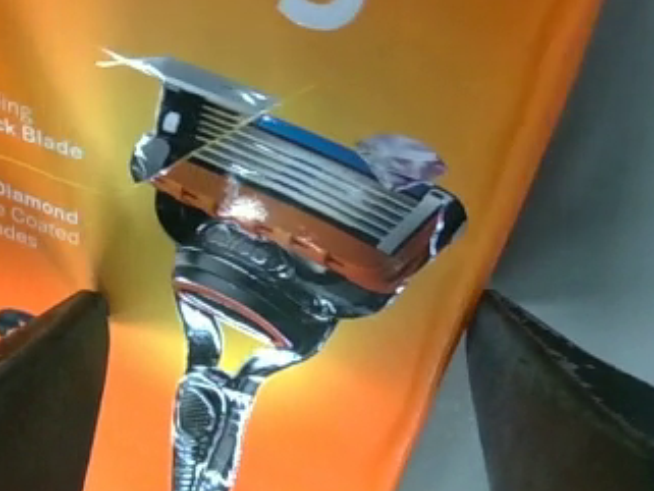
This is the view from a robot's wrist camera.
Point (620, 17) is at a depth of 12.0 cm.
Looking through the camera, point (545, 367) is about 10.6 cm away.
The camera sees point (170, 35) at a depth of 11.2 cm.
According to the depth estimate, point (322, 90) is 11.2 cm from the camera.
